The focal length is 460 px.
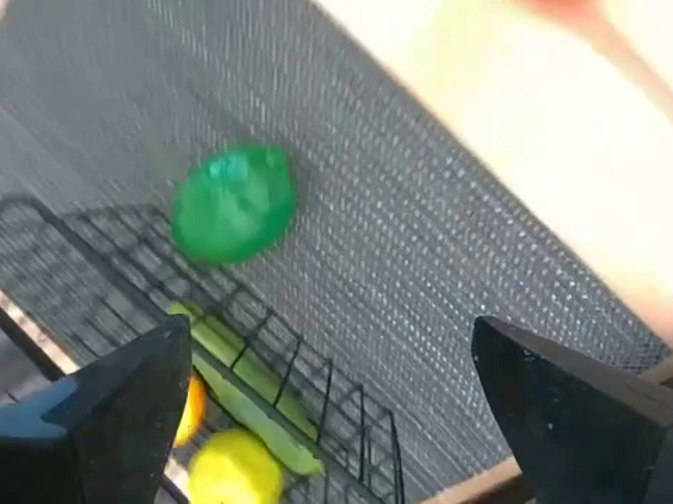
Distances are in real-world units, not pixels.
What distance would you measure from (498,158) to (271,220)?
139 millimetres

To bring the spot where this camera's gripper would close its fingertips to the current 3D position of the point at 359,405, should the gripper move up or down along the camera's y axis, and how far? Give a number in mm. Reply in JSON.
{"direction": "down", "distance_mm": 96}

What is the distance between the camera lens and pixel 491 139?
27.5cm

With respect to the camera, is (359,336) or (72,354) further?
(72,354)

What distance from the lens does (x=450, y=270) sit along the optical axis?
301 millimetres

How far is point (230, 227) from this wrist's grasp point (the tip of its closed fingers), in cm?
16.4

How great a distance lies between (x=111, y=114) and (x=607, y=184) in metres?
0.33

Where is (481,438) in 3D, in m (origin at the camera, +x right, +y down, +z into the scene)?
(0.101, 0.132, 0.327)

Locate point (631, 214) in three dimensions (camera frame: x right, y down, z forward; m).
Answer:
(0.167, -0.021, 0.273)

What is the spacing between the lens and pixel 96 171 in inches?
13.03

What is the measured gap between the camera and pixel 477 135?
276 millimetres

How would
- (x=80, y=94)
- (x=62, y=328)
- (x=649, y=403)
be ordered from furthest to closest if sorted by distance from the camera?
(x=62, y=328) > (x=80, y=94) > (x=649, y=403)

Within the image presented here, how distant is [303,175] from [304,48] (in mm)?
78

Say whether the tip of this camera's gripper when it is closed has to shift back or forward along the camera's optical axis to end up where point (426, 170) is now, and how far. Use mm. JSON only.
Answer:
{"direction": "forward", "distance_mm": 177}

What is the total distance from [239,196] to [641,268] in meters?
0.24

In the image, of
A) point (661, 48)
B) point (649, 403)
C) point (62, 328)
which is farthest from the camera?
point (62, 328)

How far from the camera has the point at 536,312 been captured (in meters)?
0.30

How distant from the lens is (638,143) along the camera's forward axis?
26.3 centimetres

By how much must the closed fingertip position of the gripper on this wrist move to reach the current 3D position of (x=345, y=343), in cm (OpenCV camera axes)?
(0.5, 4.7, 22.0)

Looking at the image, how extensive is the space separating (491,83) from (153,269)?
268 mm

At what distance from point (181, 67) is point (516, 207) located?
0.767 ft

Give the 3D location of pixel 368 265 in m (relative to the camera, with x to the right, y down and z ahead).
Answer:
(0.020, 0.009, 0.311)

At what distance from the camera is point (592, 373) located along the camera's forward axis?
0.08 meters

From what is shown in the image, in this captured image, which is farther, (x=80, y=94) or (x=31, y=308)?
(x=31, y=308)

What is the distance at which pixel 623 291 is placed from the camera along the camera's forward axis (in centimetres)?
28.5

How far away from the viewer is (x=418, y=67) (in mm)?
272

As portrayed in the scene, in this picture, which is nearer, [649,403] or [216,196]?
[649,403]
